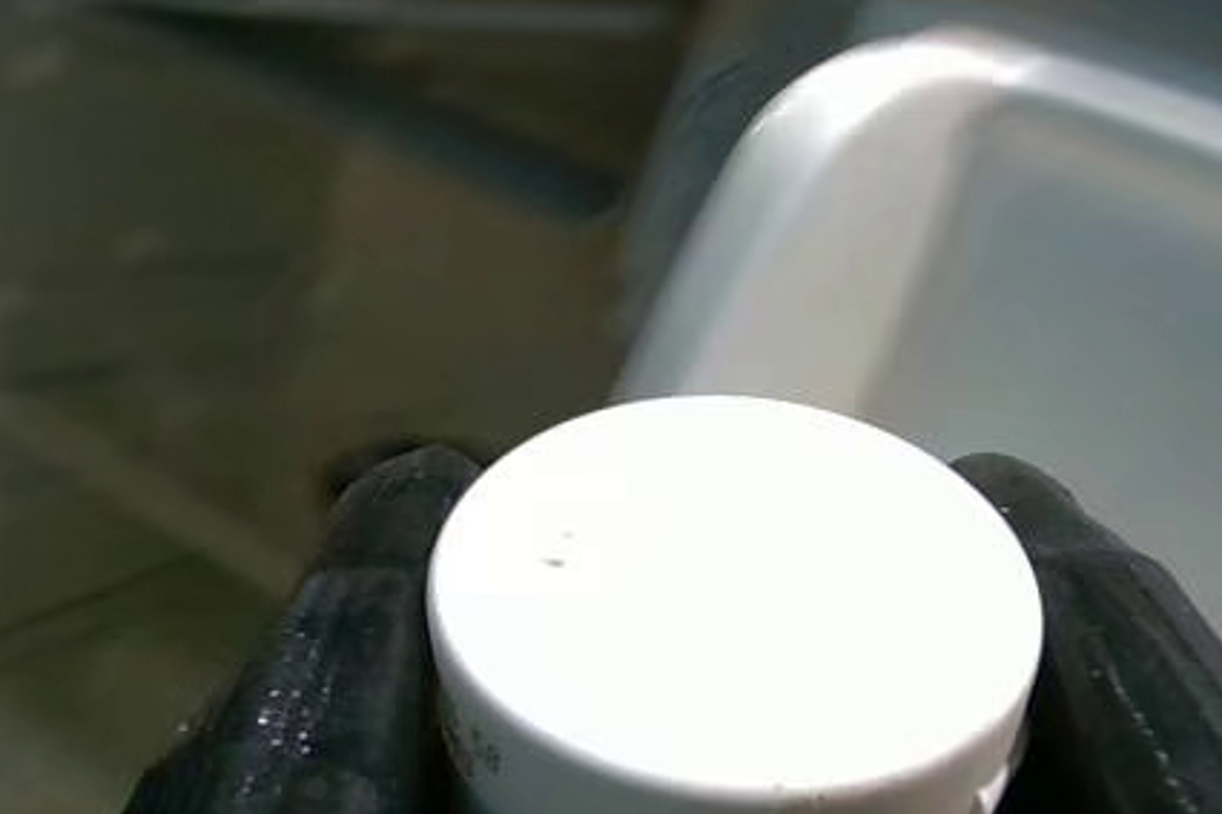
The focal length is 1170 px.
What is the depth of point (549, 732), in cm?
6.1
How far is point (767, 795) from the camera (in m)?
0.06
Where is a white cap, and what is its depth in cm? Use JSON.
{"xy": [735, 629], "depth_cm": 6.6}
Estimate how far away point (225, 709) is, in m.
0.06
